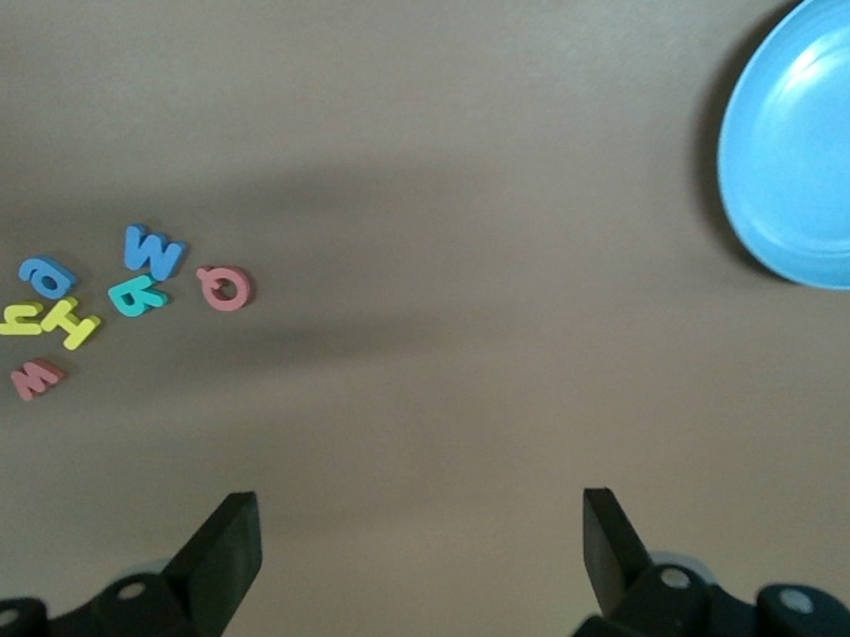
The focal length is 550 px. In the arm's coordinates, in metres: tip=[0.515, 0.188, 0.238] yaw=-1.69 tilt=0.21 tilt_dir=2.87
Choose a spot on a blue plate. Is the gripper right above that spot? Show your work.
Blue plate: pixel (815, 146)
Spot straight below the gripper: (450, 270)
Gap right in the picture: about 0.242 m
Gap up in the picture: about 0.086 m
Picture right, in the arm's axes = (cos(yaw), sin(yaw)) = (cos(-1.69), sin(-1.69)) = (-0.119, -0.993)
Picture up, in the arm's axes = (-sin(yaw), cos(yaw)) = (0.993, -0.119)
Move = gap right * picture right + gap up * picture up = 0.242 * (-0.119, -0.993) + 0.086 * (0.993, -0.119) = (0.057, -0.251) m
Target = tip + move = (0.515, 0.188) + (0.057, -0.251) = (0.572, -0.063) m
Length of the move = sqrt(0.057^2 + (-0.251)^2) = 0.257 m
Lined up (within 0.02 m)? 0.257 >= 0.02, so no
